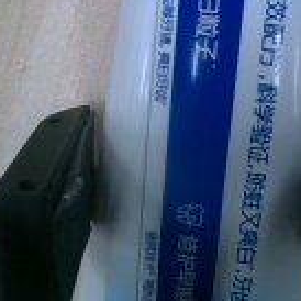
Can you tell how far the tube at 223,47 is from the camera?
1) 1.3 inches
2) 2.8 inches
2)
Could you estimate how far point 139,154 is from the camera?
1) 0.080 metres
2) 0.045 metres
1)
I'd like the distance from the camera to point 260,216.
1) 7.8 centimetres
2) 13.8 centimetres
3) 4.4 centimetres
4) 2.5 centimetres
1)
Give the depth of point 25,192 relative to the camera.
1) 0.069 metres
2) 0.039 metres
1)
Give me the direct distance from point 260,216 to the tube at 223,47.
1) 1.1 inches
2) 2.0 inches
1)
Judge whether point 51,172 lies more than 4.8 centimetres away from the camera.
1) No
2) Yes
2)
